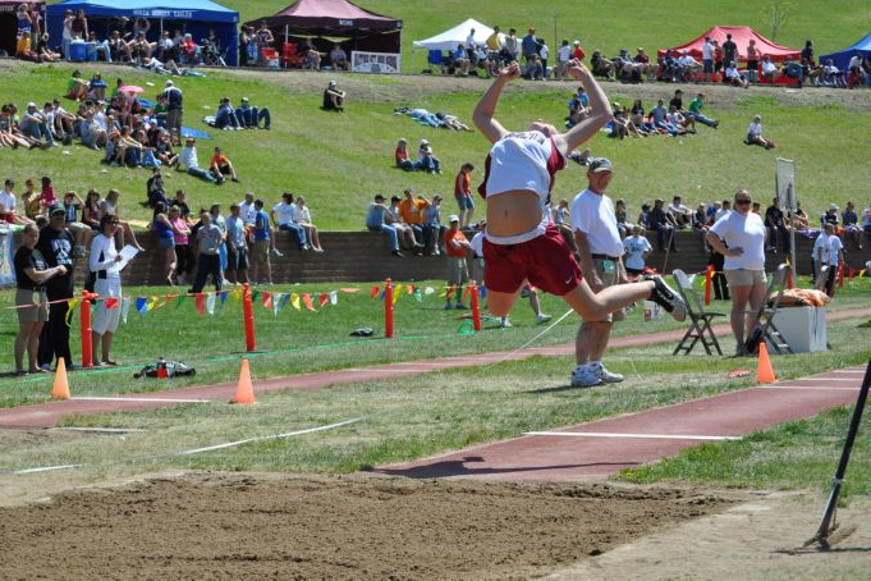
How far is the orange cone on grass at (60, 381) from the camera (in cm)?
1429.7
